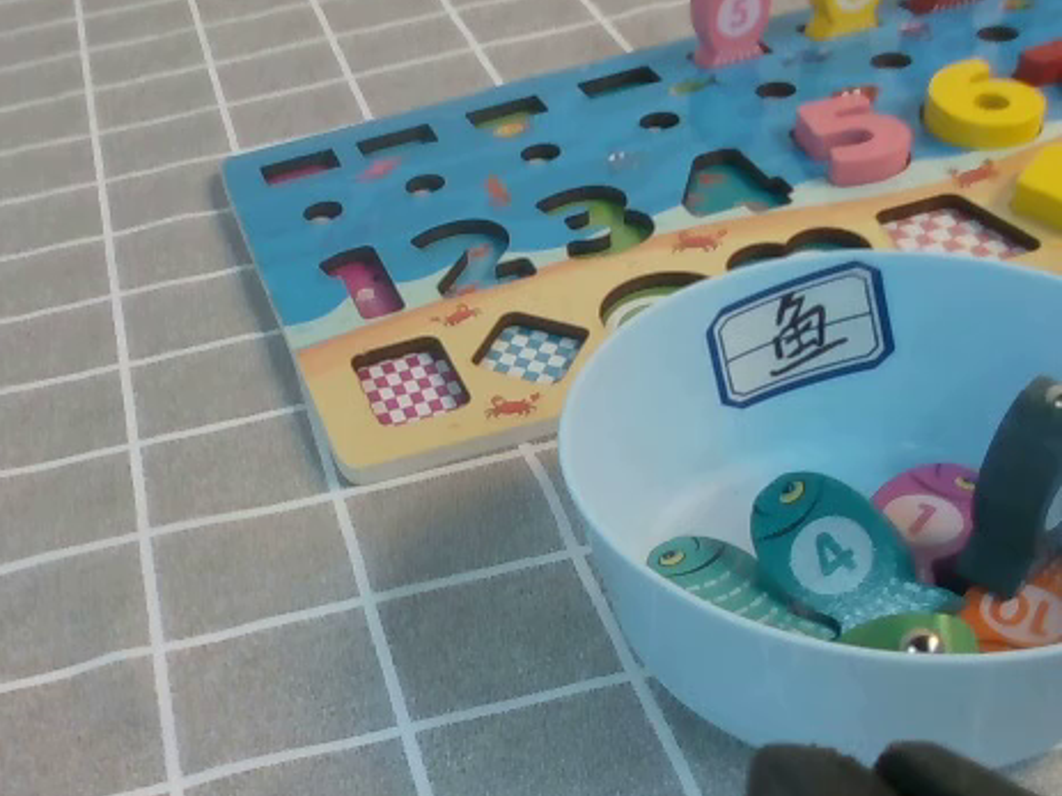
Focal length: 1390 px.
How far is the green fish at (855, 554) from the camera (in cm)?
25.1
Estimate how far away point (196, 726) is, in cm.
29.2
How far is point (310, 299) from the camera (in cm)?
39.9
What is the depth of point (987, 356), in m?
0.29
